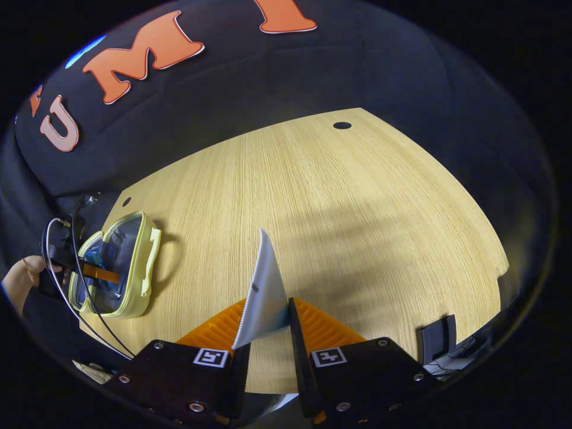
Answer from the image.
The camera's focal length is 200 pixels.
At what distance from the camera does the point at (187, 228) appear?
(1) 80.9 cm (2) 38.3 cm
2
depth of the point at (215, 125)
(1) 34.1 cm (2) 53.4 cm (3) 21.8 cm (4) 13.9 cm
2
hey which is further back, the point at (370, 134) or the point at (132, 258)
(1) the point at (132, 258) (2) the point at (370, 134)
2
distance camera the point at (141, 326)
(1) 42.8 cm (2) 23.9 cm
2
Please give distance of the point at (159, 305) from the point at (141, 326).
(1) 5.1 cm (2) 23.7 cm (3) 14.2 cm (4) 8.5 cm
4
